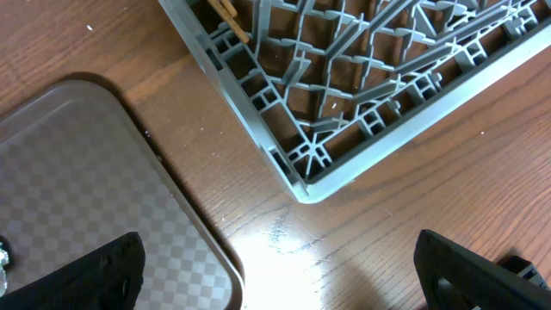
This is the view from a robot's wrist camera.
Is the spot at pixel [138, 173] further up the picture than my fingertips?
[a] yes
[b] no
[a] yes
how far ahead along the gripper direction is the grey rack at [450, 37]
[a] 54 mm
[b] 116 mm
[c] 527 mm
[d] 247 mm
[d] 247 mm
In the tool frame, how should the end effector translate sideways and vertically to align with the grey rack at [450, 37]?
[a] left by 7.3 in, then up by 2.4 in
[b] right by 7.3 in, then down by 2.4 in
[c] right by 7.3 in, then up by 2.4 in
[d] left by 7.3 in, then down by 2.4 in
[c] right by 7.3 in, then up by 2.4 in
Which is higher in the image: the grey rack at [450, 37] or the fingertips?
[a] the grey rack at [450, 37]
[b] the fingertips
[a] the grey rack at [450, 37]
